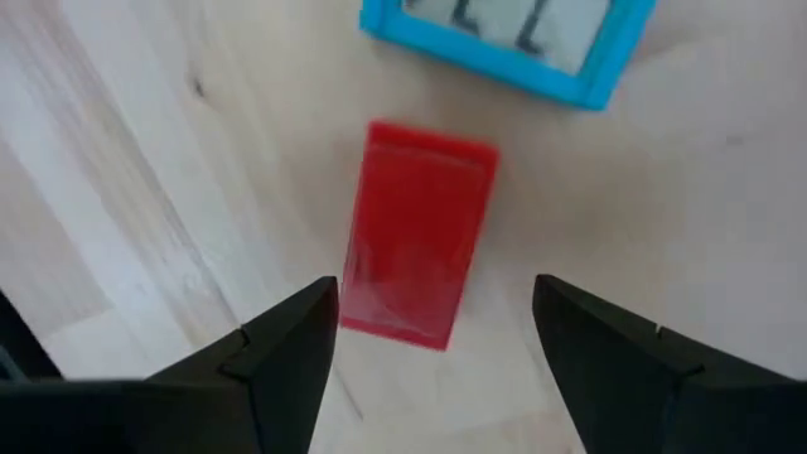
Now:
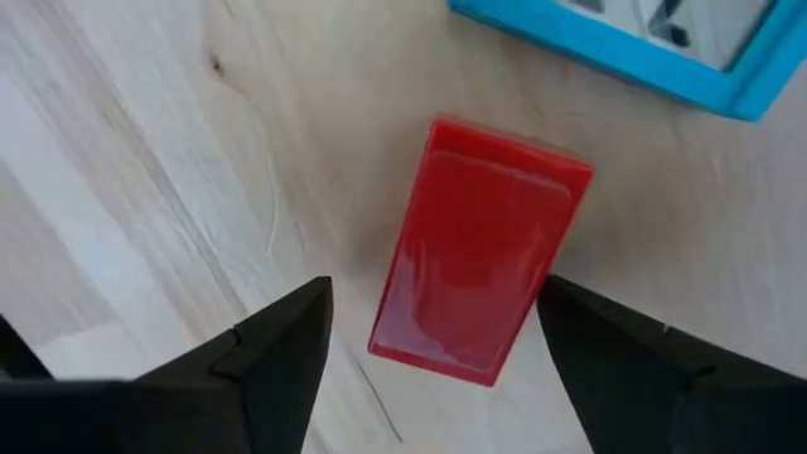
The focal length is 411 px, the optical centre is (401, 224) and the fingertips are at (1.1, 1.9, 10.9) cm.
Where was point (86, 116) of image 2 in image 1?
[93, 131]
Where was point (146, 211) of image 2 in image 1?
[143, 215]
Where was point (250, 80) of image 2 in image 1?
[224, 98]
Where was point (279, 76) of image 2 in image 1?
[246, 94]
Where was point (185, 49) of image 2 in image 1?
[173, 75]
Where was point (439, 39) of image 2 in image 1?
[367, 59]
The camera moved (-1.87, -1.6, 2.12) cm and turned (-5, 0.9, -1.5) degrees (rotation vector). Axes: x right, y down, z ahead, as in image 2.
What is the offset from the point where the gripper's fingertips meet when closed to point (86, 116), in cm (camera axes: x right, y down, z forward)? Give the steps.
In image 1: (93, 131)
Lens distortion: small
Without the rotation = (93, 131) rotated by (5, -0.9, 1.5) degrees = (78, 83)
Disparity in y = 83 - 116 = -33 px
Pixels from centre = 83 - 224 = -141 px
Depth = (focal length * move down - pixels from centre * move ahead) / disparity = (411 * (-1.6) - (-141) * 2.12) / (-33) = (-657.6 - (-298.92)) / (-33) = -358.68 / (-33) = 10.9 cm
Right of the camera: about -8.5 cm
Down from the camera: about -2.9 cm
Offset = (right, down, depth) - fingertips = (-8.5, -2.9, 10.9) - (1.1, 1.9, 10.9) = (-9.6, -4.8, 0.0) cm
Would closing now pinch that exact spot? no
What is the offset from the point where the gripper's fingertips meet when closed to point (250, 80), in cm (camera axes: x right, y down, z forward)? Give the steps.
In image 1: (224, 98)
Lens distortion: small
Without the rotation = (224, 98) rotated by (5, -0.9, 1.5) degrees = (214, 52)
Disparity in x = 214 - 250 = -36 px
Pixels from centre = 214 - 401 = -187 px
Depth = (focal length * move right - pixels from centre * move ahead) / disparity = (411 * (-1.87) - (-187) * 2.12) / (-36) = (-768.57 - (-396.44)) / (-36) = -372.13 / (-36) = 10.3 cm
Right of the camera = (x - centre x) * depth / focal length = (250 - 401) * 10.3 / 411 = -3.8 cm
Down from the camera = (y - centre y) * depth / focal length = (80 - 224) * 10.3 / 411 = -3.6 cm
Offset = (right, down, depth) - fingertips = (-3.8, -3.6, 10.3) - (1.1, 1.9, 10.9) = (-4.9, -5.5, -0.6) cm
Would closing now pinch that exact spot? no
